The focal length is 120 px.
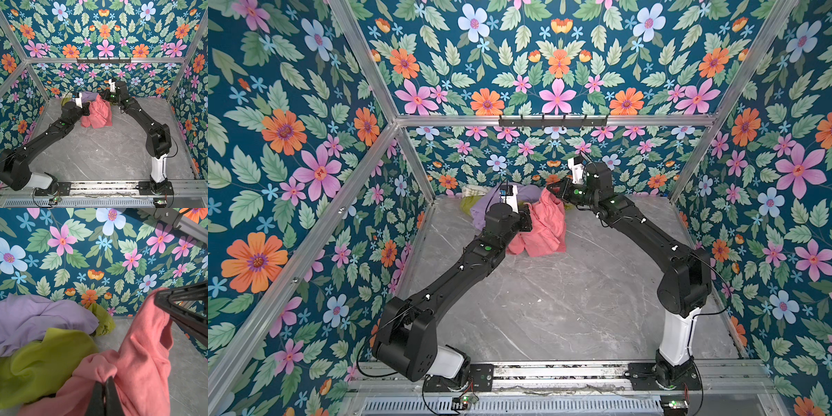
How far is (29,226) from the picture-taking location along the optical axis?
287 mm

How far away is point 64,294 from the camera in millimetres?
433

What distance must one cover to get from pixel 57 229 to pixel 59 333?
251mm

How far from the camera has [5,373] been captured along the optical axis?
242 millimetres

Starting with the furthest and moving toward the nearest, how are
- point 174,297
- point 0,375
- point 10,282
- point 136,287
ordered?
1. point 136,287
2. point 10,282
3. point 0,375
4. point 174,297

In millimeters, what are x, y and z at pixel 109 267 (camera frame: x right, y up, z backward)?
(17, 147, -410)

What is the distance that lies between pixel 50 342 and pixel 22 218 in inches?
10.87

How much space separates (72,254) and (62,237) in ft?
0.147

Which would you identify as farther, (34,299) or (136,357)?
(34,299)

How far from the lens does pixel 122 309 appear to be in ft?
1.929

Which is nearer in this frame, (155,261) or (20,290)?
(20,290)

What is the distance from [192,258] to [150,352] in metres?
0.555

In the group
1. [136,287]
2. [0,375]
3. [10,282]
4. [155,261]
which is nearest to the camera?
[0,375]

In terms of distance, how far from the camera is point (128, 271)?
1.451 ft

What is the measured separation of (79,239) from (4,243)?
18.6 cm

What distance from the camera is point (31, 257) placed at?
33.1 cm

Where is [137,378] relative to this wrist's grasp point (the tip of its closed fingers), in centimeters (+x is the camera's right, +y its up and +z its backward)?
(2.7, -0.1, -0.3)

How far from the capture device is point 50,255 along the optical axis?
1.118 ft

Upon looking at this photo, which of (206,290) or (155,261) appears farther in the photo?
(155,261)

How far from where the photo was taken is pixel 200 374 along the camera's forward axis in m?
0.505

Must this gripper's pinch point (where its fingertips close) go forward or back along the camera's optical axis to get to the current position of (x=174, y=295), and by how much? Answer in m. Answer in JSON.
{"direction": "forward", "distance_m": 0.034}

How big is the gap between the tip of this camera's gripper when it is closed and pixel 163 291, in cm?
10.6

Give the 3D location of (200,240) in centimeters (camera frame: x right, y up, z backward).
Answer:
(36.1, 25.1, -42.9)

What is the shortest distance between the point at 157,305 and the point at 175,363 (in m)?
0.505

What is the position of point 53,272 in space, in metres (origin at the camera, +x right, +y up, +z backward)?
(-0.162, 0.117, -0.373)

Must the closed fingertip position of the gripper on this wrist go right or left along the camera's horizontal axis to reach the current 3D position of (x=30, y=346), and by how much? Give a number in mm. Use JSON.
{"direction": "left", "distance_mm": 155}

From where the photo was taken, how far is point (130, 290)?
20.21 inches
